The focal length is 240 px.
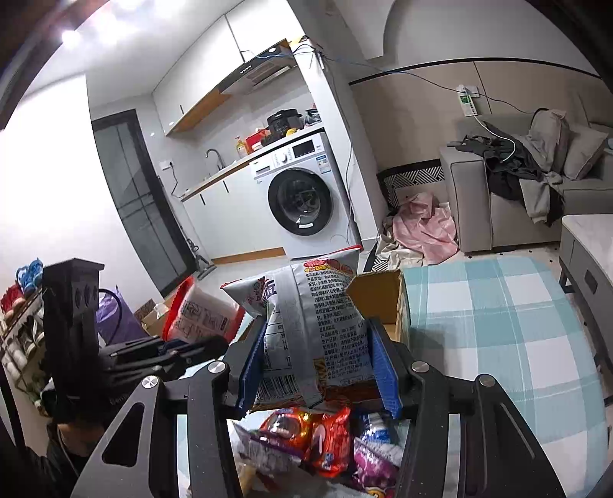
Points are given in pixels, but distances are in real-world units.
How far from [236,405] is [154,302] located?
6.313 ft

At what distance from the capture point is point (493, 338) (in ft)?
0.88

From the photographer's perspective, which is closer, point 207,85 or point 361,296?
point 361,296

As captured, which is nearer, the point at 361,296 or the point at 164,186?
the point at 361,296

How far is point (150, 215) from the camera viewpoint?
2121 mm

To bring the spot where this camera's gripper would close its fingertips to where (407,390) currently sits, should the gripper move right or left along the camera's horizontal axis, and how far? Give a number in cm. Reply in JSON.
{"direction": "right", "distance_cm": 2.9}

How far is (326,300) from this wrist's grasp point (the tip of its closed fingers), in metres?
0.03

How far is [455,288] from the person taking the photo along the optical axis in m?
0.40

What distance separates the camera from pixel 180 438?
0.27 m

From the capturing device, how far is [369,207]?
1.64 m

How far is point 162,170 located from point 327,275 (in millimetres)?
2933

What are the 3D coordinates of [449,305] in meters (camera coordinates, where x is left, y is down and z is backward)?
(-0.237, 0.074, -0.371)

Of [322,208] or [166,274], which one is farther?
[166,274]

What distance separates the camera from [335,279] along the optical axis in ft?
0.37

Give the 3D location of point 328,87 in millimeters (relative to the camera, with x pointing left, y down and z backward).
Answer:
(-82, -1229, -1291)

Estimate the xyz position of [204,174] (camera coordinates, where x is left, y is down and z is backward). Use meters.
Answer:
(1.428, -1.144, -2.586)

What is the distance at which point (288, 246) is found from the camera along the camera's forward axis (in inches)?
81.97

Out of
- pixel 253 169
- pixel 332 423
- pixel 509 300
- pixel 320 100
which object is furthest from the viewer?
pixel 253 169

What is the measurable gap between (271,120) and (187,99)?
117.2 cm

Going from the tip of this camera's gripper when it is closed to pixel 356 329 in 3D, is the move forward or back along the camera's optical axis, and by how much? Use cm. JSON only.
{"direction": "back", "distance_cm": 2.4}

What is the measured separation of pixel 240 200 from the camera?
2.05 metres

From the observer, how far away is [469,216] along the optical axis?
1131 mm

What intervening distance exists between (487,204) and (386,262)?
0.84m

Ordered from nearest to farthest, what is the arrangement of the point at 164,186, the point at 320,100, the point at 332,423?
the point at 332,423, the point at 320,100, the point at 164,186

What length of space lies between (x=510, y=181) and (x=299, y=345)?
4.308 ft

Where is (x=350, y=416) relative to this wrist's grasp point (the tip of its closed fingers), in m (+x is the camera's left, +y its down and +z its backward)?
(-0.039, 0.147, -0.109)

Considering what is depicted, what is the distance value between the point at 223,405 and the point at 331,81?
6.226ft
